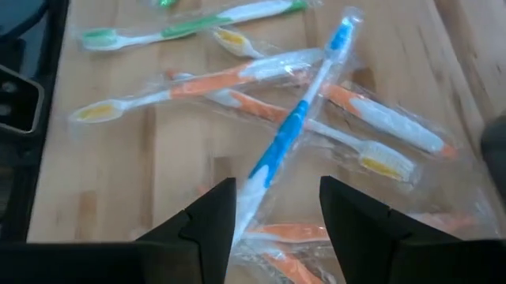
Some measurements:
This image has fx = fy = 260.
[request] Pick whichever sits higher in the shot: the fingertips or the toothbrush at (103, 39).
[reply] The toothbrush at (103, 39).
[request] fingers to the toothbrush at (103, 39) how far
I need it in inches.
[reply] 7.9 inches.
